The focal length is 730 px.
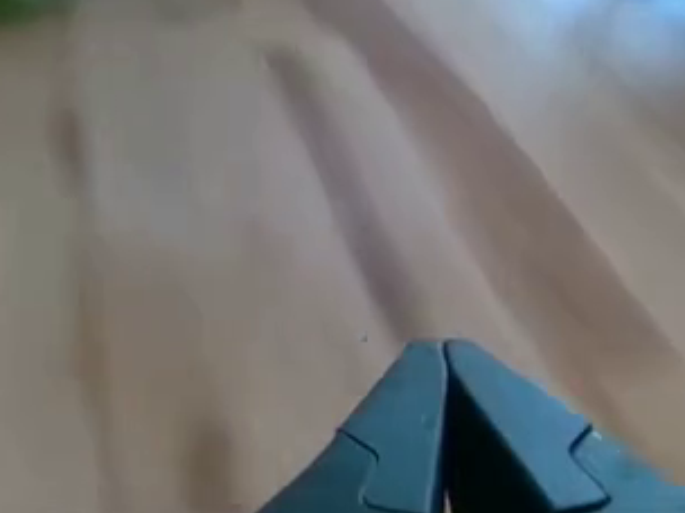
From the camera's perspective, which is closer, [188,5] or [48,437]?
[48,437]

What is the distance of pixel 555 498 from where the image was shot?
61mm

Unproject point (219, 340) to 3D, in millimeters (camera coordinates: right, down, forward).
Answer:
(-40, 28, 247)

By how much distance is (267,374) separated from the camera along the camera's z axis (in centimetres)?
23.7

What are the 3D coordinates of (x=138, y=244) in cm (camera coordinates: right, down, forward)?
(-7.6, -0.5, 28.0)

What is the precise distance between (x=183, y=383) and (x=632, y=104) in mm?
239

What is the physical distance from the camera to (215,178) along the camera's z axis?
305 mm

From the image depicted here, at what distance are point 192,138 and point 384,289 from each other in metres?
0.120

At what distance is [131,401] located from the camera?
9.10 inches

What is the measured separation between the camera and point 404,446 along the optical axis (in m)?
0.071

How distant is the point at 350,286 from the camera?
10.30 inches

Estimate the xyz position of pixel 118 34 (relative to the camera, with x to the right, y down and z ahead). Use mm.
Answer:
(-116, -116, 387)

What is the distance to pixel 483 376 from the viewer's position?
0.293ft

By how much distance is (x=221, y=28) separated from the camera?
392 millimetres

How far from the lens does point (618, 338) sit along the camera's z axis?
0.242 meters

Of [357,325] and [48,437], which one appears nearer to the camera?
[48,437]

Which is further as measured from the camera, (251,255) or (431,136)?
(431,136)

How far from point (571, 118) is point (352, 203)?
115 mm

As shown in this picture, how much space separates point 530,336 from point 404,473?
18.7 cm

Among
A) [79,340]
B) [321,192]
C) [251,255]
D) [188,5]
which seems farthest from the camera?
[188,5]

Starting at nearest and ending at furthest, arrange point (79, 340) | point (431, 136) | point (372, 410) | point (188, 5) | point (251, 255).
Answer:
point (372, 410) < point (79, 340) < point (251, 255) < point (431, 136) < point (188, 5)

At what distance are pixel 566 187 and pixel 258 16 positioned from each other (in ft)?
0.655

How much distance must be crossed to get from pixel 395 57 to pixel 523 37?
0.071 meters
